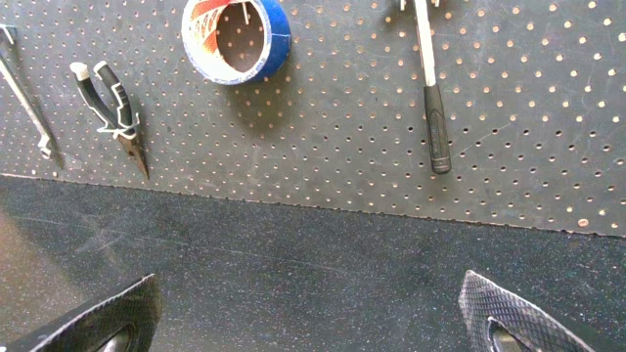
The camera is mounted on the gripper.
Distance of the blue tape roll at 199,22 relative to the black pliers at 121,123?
18.7 centimetres
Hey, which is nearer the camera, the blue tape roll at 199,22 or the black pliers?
the blue tape roll
